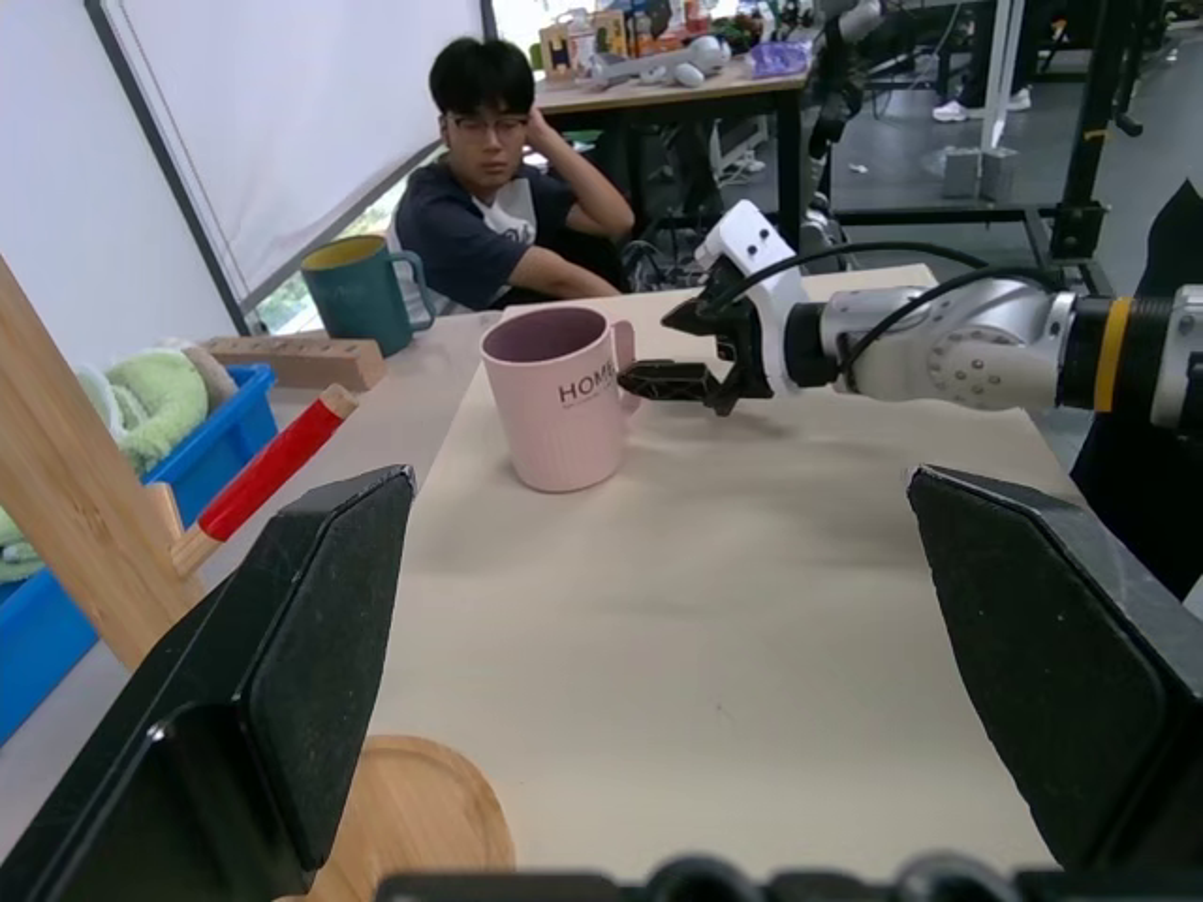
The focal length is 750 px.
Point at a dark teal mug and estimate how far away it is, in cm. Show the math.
Position in the image: (348, 273)
Edges: (320, 314), (423, 273)
Size in the image = √((423 − 320)² + (314 − 273)²) = 111 px
True size ≈ 10.4 cm
Distance = focal length × true size / size in the image = 750 × 10.4 / 111 = 70.3 cm
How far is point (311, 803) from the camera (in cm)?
6.8
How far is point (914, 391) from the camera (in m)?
0.398
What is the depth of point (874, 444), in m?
0.456
